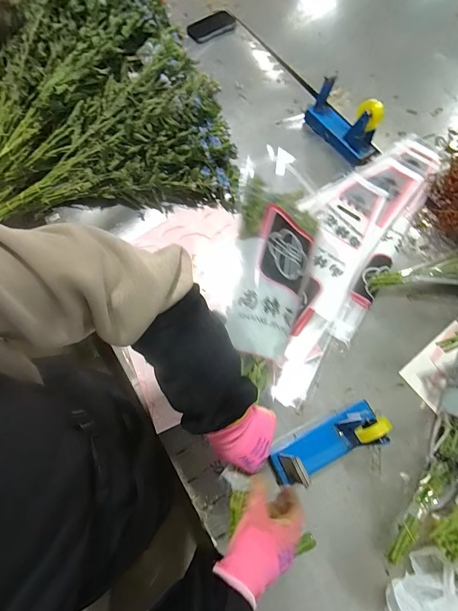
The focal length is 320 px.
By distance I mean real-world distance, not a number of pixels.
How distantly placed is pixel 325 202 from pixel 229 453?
0.60 m

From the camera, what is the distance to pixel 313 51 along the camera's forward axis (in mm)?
1216

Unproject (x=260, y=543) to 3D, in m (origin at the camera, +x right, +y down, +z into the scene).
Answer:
(0.036, 0.269, 0.362)

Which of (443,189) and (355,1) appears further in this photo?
(355,1)

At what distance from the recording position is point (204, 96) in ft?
2.33

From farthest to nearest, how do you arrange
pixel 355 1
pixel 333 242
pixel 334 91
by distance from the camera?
pixel 355 1 → pixel 334 91 → pixel 333 242

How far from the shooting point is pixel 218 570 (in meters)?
0.34

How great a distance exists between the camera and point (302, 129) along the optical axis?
0.85 m

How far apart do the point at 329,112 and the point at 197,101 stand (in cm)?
37.7

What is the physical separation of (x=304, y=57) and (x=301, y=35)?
2.78 inches

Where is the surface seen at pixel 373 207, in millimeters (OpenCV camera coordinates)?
(343, -234, 755)

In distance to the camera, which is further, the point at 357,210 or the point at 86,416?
the point at 357,210

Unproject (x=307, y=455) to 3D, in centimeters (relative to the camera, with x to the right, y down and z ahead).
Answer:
(13.6, 26.1, 55.5)

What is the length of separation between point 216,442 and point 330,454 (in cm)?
26.0

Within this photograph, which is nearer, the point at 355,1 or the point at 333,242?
the point at 333,242

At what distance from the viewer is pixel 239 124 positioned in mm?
837

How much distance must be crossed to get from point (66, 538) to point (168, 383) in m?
0.15

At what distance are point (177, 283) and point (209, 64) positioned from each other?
0.83 meters

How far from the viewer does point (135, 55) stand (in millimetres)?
764

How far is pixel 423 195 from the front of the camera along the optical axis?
77.3cm

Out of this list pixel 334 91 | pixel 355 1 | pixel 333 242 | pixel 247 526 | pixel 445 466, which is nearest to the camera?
pixel 247 526

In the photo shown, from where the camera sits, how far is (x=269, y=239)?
521mm

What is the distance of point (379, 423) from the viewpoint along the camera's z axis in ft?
1.56
